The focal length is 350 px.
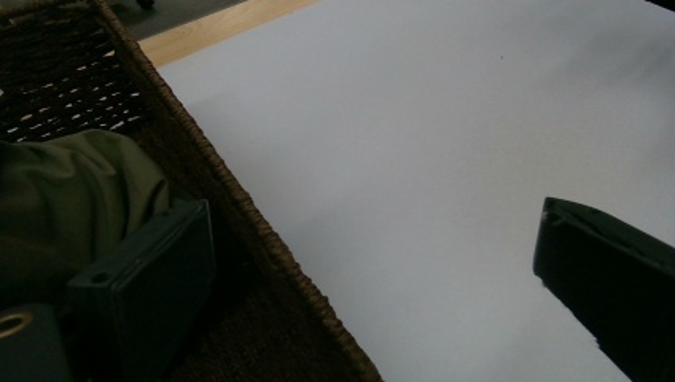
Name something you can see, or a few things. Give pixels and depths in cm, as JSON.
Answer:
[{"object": "cloth", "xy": [72, 198], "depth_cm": 16.5}, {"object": "table", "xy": [414, 144], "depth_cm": 31.9}]

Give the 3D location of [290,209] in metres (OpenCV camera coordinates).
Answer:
(-0.038, 0.015, 0.279)

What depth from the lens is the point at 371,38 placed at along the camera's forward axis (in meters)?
0.412

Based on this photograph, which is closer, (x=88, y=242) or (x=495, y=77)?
(x=88, y=242)

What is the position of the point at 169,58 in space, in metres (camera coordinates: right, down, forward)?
(-0.203, -0.160, 0.413)

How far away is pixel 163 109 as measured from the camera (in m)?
0.207

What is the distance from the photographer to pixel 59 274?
0.486ft

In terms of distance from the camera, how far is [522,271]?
0.252 metres

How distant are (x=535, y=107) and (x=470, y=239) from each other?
0.178 m

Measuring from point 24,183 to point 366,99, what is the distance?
0.907 ft

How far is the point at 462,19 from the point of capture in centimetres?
43.7

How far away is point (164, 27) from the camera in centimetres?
148.2

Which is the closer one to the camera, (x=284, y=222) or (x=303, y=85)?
(x=284, y=222)

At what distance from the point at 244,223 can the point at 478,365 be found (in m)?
0.174

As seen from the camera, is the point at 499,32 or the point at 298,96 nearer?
the point at 298,96

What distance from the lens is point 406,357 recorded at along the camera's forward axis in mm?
219

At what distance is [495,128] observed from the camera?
0.332m

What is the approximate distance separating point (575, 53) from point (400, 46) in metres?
0.205
